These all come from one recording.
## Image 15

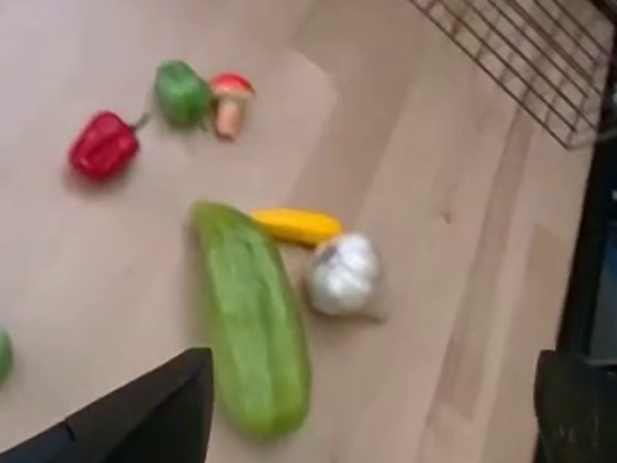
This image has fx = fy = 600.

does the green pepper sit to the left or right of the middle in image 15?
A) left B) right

A) left

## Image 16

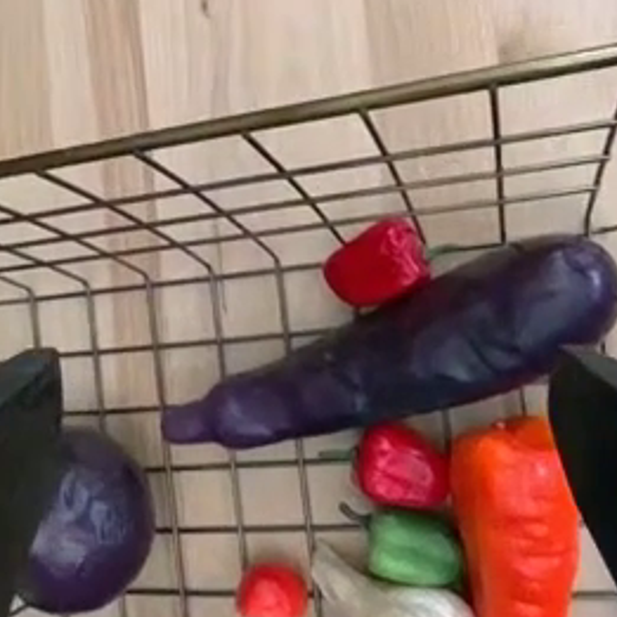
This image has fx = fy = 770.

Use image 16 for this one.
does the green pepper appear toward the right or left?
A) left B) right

B) right

